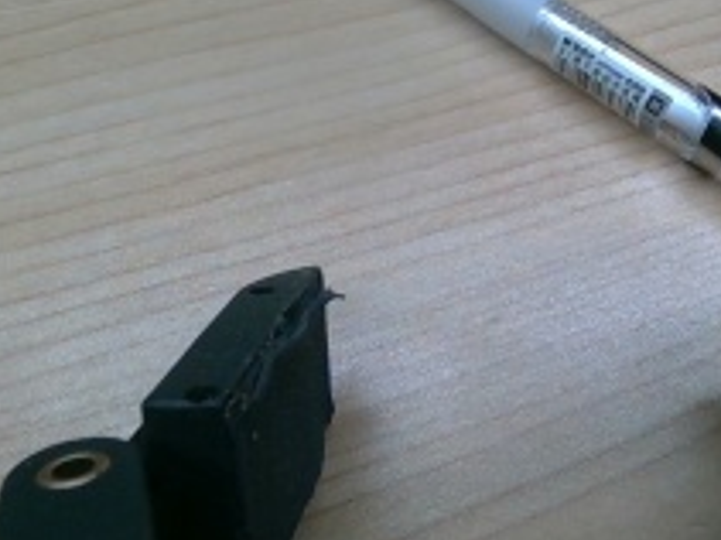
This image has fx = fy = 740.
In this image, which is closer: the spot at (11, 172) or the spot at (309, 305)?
spot at (309, 305)
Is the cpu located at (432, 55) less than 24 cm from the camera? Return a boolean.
Cpu not found.
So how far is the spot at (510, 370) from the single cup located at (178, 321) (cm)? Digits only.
Not in this picture.
